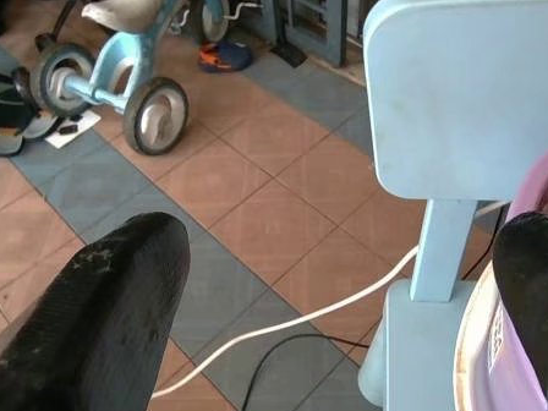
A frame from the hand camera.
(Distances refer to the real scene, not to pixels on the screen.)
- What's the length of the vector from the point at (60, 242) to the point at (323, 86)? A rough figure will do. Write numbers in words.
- seven hundred six millimetres
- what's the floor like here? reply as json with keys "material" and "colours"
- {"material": "tiles", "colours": ["reddish-brown", "grey"]}
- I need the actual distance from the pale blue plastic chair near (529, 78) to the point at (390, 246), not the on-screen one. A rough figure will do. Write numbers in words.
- six hundred fifty-nine millimetres
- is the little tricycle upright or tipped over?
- upright on its wheels
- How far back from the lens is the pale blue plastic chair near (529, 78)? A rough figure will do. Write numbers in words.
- three hundred fifty millimetres
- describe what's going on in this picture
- a gripper's two dark fingers reach in from the bottom corners over a tiled floor. there's a pale blue chair on the right next to something pink-purple, and a small blue tricycle at the top left. a white cable and a black one run across the floor, with some footwear lying further back.
